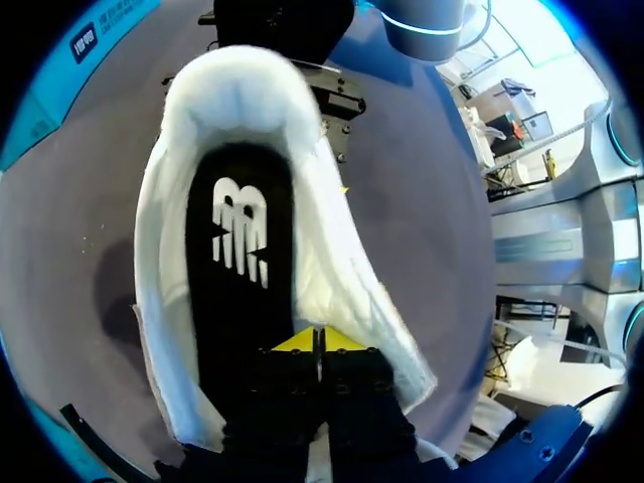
Of the spot at [487, 162] and the spot at [432, 301], the camera is closer to the spot at [432, 301].
Between the spot at [470, 251] and the spot at [415, 197], the greater distance from the camera belongs to the spot at [470, 251].
From the lens, the spot at [416, 128] is about 23 cm away.
From the viewpoint of this photo, the spot at [376, 184] is 19 cm away.
